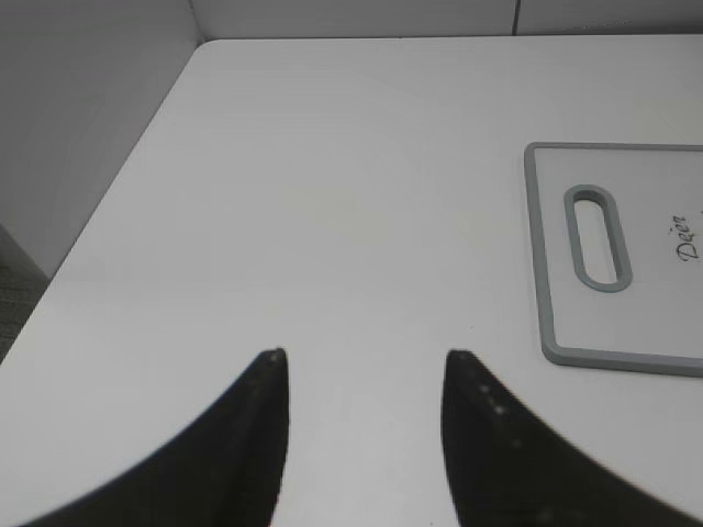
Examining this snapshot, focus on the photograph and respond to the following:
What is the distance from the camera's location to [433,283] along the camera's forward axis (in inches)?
16.50

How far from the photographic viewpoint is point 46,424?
371mm

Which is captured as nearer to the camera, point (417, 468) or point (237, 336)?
point (417, 468)

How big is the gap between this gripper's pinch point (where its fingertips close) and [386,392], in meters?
0.25

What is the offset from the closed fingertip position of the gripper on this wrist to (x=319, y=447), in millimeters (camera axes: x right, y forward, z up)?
(-25, 223, -95)

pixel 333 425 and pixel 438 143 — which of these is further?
pixel 438 143

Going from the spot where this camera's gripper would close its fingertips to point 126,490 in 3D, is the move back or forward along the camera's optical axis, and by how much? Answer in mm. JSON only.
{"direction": "back", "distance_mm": 52}

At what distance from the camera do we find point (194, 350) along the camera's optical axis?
39.9cm

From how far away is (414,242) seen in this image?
448 millimetres

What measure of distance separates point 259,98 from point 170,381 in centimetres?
34.9

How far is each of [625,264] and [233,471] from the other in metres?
0.40

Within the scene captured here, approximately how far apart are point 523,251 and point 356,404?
182mm

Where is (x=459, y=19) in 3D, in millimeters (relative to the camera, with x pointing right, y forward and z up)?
(126, 650, 273)

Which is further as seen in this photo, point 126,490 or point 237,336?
point 237,336

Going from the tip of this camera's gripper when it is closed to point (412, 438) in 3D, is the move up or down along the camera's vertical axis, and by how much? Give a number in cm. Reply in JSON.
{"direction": "down", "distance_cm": 8.9}

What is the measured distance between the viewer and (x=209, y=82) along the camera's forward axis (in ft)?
2.11

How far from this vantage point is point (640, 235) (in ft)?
1.39

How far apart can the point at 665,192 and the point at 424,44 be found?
33.3cm

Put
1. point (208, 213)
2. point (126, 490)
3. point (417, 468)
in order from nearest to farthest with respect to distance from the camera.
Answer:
1. point (126, 490)
2. point (417, 468)
3. point (208, 213)

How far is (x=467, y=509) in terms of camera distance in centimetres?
9.8

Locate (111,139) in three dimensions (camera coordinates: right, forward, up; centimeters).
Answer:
(-23.8, 53.2, 10.5)

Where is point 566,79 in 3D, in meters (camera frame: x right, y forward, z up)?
(0.225, 0.578, 0.178)

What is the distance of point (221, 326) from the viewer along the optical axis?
41.1 cm

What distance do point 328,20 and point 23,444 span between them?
55.2cm

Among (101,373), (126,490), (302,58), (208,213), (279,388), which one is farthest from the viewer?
(302,58)

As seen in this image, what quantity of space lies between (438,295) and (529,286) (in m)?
0.07

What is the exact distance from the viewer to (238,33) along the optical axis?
704 millimetres
